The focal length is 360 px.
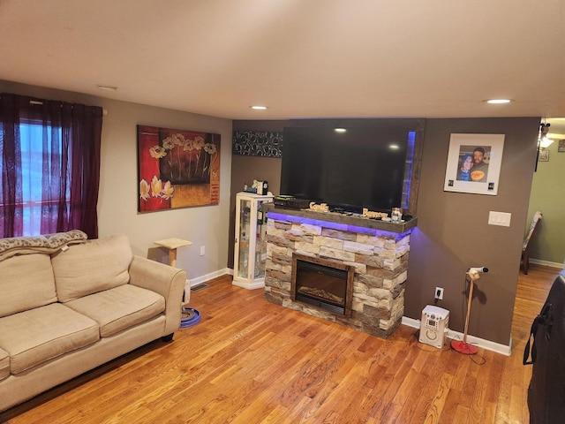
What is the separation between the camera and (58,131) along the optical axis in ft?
10.2

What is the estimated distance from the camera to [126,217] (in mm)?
3801

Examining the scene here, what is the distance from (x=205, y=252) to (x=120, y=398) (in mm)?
2449

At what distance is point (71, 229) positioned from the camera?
331cm

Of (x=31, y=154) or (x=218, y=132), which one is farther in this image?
(x=218, y=132)

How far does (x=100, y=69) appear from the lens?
2.16 metres

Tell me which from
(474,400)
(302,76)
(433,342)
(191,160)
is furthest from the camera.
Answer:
(191,160)

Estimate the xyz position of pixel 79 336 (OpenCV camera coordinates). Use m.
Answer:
(-1.39, 0.85, 2.51)

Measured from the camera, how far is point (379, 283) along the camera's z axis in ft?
11.8

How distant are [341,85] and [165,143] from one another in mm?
2451

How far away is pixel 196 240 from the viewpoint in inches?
184

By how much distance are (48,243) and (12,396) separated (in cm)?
116

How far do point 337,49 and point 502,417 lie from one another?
8.92ft

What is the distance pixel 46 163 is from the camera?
10.1 feet

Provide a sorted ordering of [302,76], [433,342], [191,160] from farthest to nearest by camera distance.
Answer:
[191,160] > [433,342] > [302,76]

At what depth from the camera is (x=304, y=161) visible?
4.16 meters

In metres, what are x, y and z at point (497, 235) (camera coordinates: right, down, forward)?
(2.00, 0.22, 3.39)

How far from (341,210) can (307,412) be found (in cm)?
206

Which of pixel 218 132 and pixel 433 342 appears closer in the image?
pixel 433 342

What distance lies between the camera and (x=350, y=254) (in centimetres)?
373

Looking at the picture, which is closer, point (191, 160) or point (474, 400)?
point (474, 400)

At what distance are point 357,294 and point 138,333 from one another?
210 cm

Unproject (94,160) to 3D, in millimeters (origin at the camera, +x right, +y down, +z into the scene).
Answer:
(-1738, -476, 3359)
